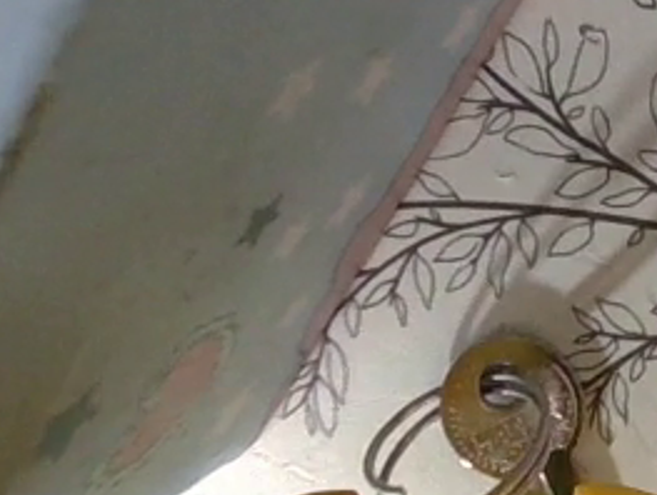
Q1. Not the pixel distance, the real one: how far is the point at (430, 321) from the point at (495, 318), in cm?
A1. 0.8 cm

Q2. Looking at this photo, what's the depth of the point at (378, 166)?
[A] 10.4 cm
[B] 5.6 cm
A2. [A] 10.4 cm

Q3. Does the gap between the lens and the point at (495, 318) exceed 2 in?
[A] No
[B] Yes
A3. [B] Yes

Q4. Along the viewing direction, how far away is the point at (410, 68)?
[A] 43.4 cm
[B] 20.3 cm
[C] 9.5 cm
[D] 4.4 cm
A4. [C] 9.5 cm

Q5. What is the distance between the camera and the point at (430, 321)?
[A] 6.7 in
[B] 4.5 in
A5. [B] 4.5 in

